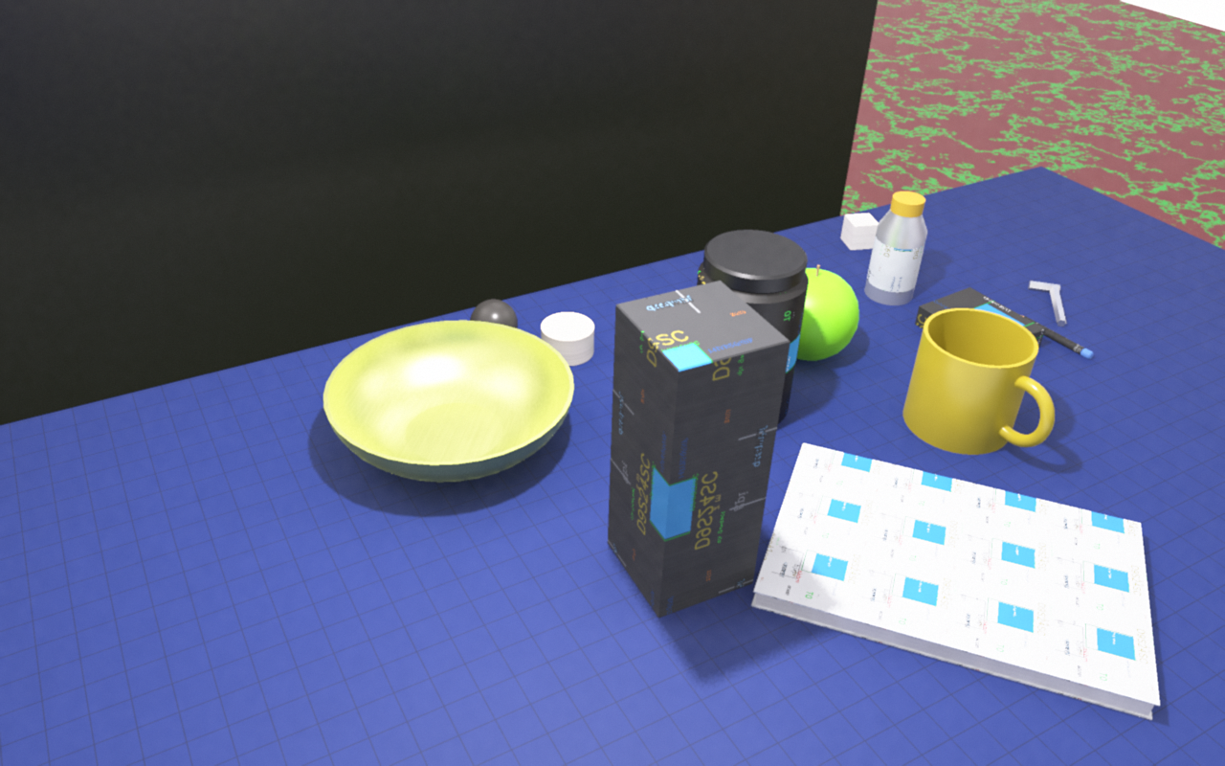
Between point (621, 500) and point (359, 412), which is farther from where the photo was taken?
point (359, 412)

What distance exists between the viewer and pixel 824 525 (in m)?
0.701

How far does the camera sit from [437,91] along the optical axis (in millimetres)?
1201

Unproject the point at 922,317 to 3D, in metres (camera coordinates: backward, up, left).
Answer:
(-0.941, 0.062, -0.292)

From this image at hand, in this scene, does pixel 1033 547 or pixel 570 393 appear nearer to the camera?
pixel 1033 547

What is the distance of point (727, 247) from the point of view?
75.5 cm

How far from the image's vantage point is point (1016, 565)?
67.4 centimetres

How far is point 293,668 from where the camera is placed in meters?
0.605

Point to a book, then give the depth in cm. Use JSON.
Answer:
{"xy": [966, 576], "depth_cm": 66.4}

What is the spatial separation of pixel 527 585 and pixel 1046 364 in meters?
0.530

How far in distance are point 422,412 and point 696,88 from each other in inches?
30.30

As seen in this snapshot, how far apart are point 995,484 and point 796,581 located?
210 mm

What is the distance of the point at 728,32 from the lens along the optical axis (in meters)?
1.364

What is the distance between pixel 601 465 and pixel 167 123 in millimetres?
654

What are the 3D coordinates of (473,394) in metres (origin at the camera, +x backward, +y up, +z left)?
(-0.831, -0.010, 0.116)

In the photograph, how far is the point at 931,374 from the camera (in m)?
0.776

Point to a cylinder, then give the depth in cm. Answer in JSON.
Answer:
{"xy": [569, 336], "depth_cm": 86.7}

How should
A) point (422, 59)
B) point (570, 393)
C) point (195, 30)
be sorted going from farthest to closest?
1. point (422, 59)
2. point (195, 30)
3. point (570, 393)

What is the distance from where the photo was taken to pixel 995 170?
10.921 feet
